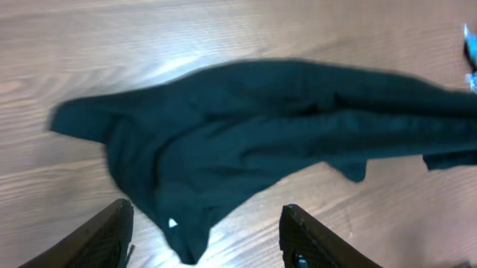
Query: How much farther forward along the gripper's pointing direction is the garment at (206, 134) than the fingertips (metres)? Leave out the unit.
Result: 0.289
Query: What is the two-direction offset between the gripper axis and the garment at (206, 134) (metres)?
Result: left: 0.003 and down: 0.133
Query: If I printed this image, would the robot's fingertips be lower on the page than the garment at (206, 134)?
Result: yes
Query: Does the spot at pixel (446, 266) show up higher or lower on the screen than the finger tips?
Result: lower
